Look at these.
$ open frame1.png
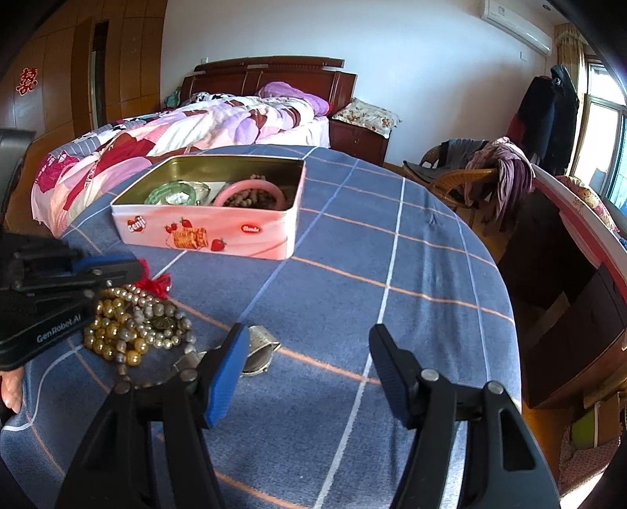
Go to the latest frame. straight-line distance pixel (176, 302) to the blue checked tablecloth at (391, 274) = 7.1 inches
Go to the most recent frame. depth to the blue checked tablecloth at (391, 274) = 8.1 inches
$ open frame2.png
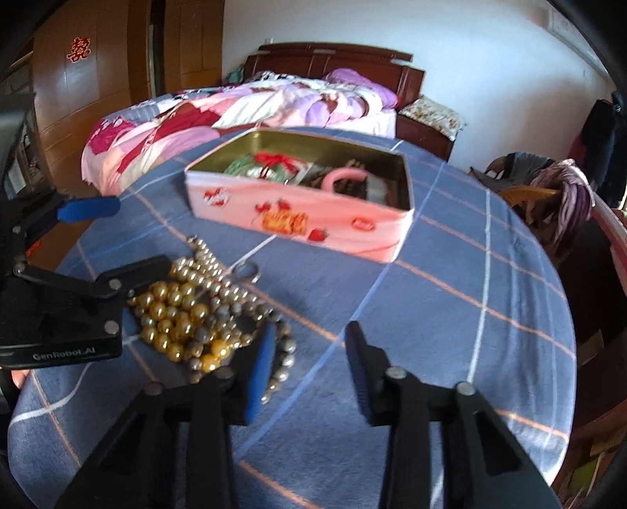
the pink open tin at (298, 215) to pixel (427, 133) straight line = 77.1 inches
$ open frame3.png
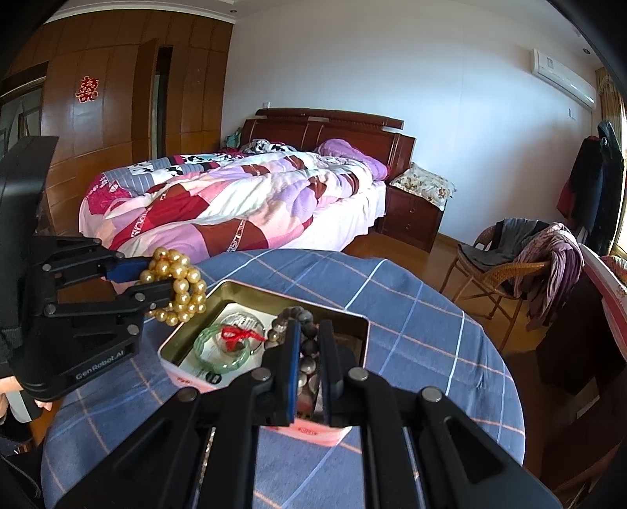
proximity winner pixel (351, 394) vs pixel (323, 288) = pixel (351, 394)
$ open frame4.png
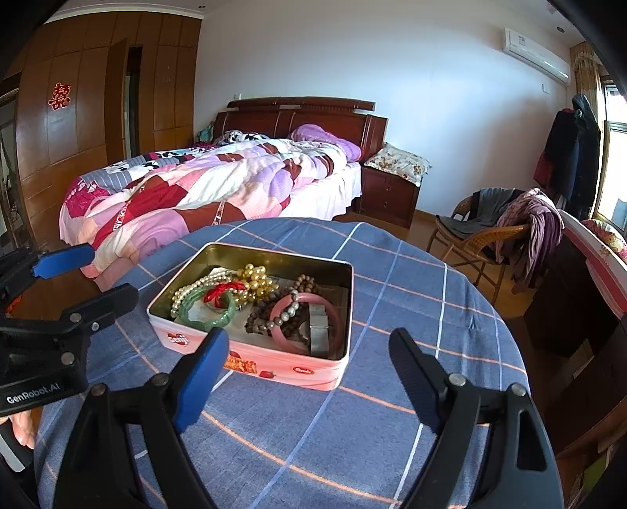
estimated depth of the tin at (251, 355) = 7.2 inches
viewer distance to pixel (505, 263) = 32.7 inches
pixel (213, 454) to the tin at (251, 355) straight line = 3.7 inches
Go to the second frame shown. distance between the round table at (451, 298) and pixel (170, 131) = 35.6 inches
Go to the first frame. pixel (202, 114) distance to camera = 30.5 inches
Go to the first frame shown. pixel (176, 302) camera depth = 6.4 inches
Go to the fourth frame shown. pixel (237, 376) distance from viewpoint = 7.9 inches
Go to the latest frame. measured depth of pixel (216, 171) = 32.8 inches
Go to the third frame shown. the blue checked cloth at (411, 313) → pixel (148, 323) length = 15.0 inches
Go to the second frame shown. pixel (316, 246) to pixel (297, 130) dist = 11.8 inches
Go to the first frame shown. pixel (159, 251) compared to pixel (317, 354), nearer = pixel (317, 354)
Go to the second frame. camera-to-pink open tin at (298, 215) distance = 6.9 inches
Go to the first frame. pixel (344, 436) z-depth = 4.0 inches
